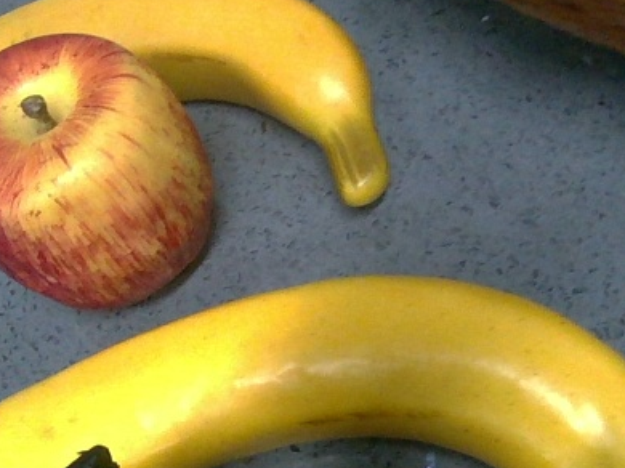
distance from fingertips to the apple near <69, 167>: 10.0 centimeters
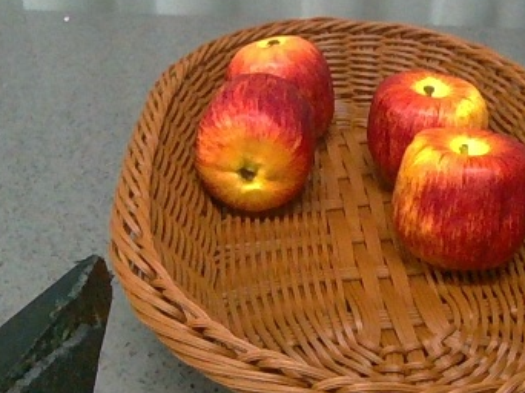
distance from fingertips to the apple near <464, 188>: 18.0 centimeters
